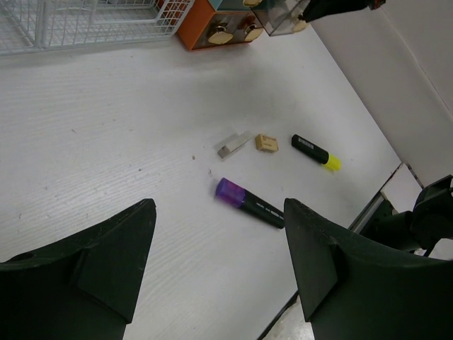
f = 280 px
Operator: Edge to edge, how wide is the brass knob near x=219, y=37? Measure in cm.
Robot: 2.6 cm
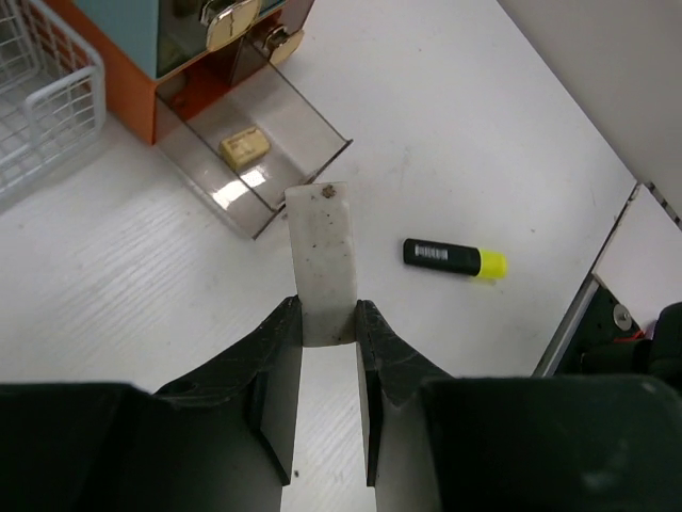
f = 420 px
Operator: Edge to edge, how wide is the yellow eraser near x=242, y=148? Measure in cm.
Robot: 2.3 cm
